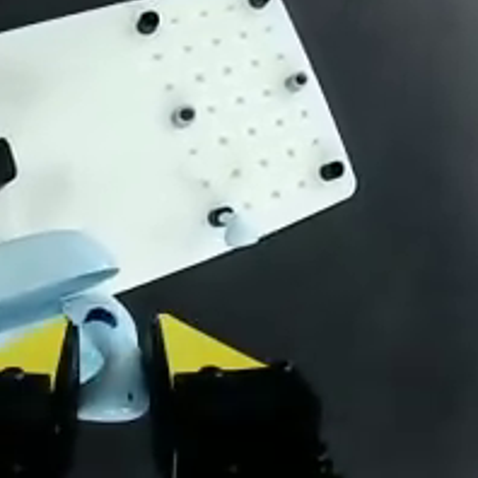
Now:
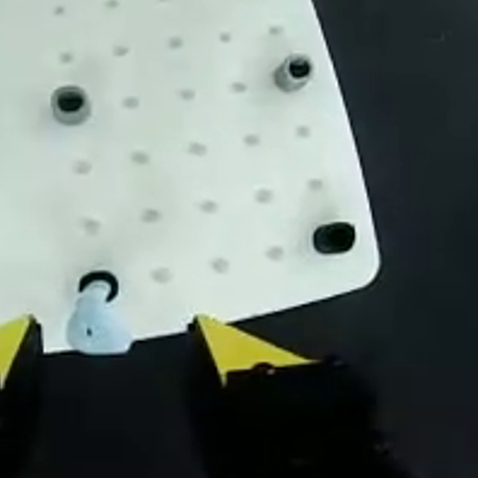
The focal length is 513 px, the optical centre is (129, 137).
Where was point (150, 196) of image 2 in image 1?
[233, 162]
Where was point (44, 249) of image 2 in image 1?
[183, 202]
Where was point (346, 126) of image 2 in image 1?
[326, 109]
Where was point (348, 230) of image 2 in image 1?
[339, 165]
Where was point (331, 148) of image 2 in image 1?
[321, 121]
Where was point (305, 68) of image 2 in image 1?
[304, 79]
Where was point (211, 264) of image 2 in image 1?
[271, 195]
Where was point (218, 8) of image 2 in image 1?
[247, 45]
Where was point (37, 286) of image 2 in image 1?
[185, 224]
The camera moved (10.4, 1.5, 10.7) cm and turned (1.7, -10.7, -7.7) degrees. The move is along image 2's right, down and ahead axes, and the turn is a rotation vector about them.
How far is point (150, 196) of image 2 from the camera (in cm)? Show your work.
Match in image 1: (233, 162)
Lens distortion: small
Corrected for the turn = (233, 162) rotated by (-1.7, 10.7, 7.7) degrees = (332, 200)
Shift in x = 332 − 150 = 182 px
Pixels from centre = 332 − 129 = 203 px
Depth = (focal length × move right − pixels from centre × move ahead) ÷ shift = (513 × 10.4 − 203 × 10.7) ÷ 182 = (5335.2 − 2172.1) ÷ 182 = 3163.1 ÷ 182 = 17.4 cm
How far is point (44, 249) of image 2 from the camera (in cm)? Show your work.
Match in image 1: (183, 202)
Lens distortion: small
Corrected for the turn = (183, 202) rotated by (-1.7, 10.7, 7.7) degrees = (272, 234)
Shift in x = 272 − 44 = 228 px
Pixels from centre = 272 − 129 = 143 px
Depth = (focal length × move right − pixels from centre × move ahead) ÷ shift = (513 × 10.4 − 143 × 10.7) ÷ 228 = (5335.2 − 1530.1) ÷ 228 = 3805.1 ÷ 228 = 16.7 cm
